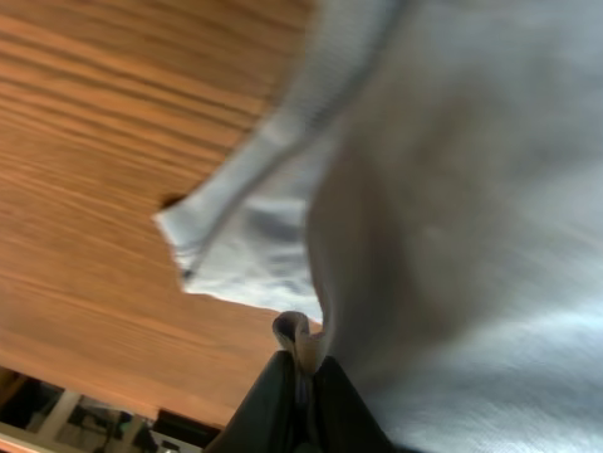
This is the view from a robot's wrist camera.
From where this photo was taken, how far away is the spot at x=103, y=67? Answer in millimetres. A rough figure will do. Answer in a sentence.
From where the picture was taken, the spot at x=103, y=67 is about 110 millimeters away.
How far is the spot at x=427, y=55 from me, looking through this camera? Answer in millimetres. A rough figure will do. Answer in a sentence.
The spot at x=427, y=55 appears at a camera distance of 84 millimeters.
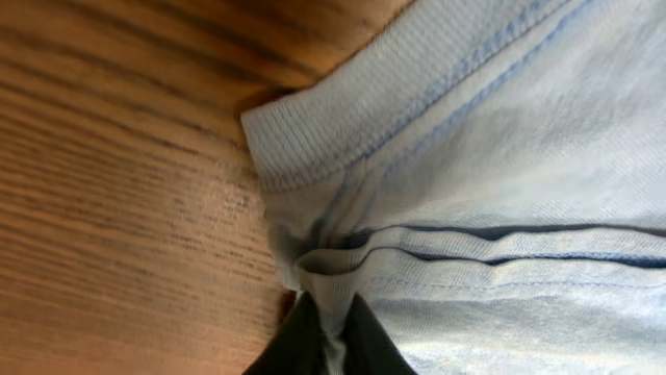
From where this photo was taken, how far away is the spot at x=204, y=317? Answer in millimetres. A rough figure will do. Answer in a sentence.
From where the picture was taken, the spot at x=204, y=317 is about 111 millimeters away.
How far is the spot at x=98, y=258 from me, looking through this camera? Answer in millimetres. A rough figure will do. Answer in a sentence.
The spot at x=98, y=258 appears at a camera distance of 95 millimeters.
